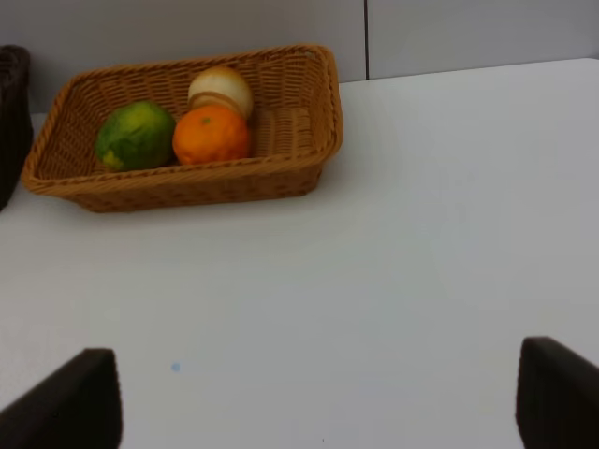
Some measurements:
Q: Distance, please: fingertips to the tan basket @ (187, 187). (Unit: meters) A rough figure will do.
A: 0.42 m
